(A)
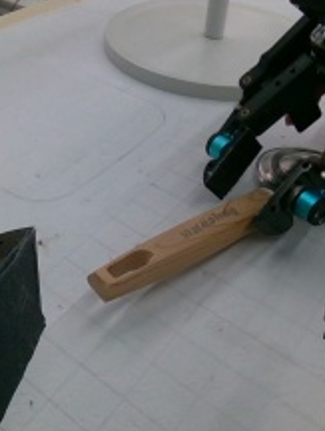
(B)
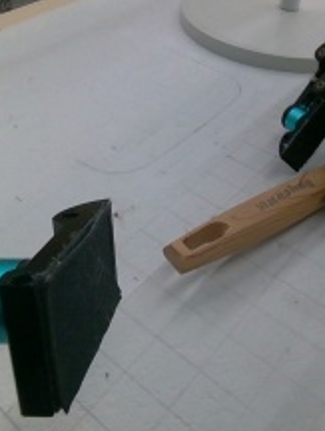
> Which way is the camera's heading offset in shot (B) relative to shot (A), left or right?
Left
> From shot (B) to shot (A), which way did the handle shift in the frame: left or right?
Left
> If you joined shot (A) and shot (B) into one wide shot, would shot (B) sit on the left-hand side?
Yes
